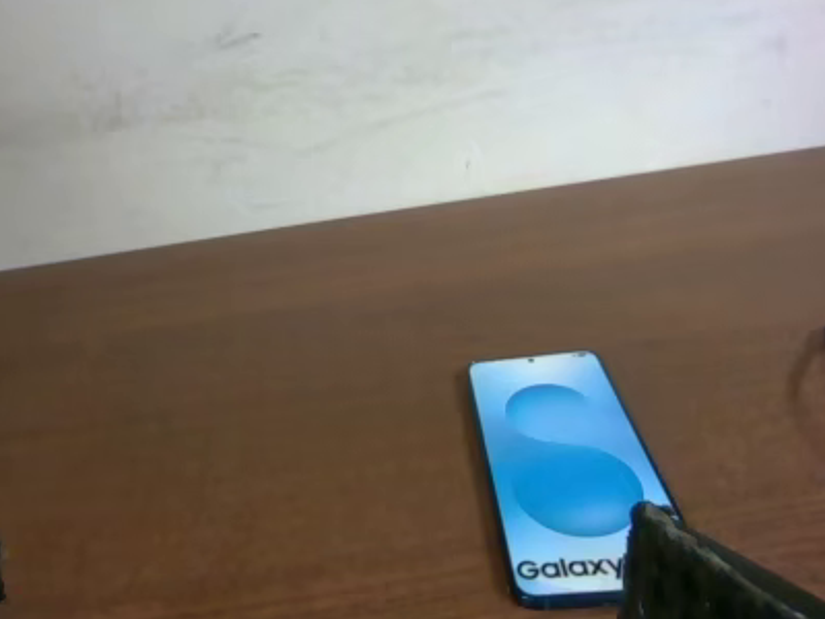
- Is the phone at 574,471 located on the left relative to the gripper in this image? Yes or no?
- No
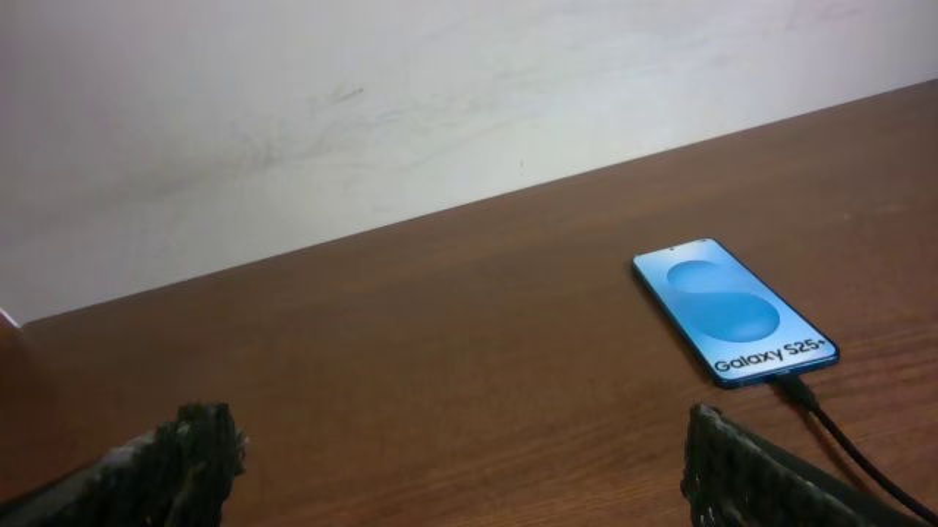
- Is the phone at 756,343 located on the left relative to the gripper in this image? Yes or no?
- No
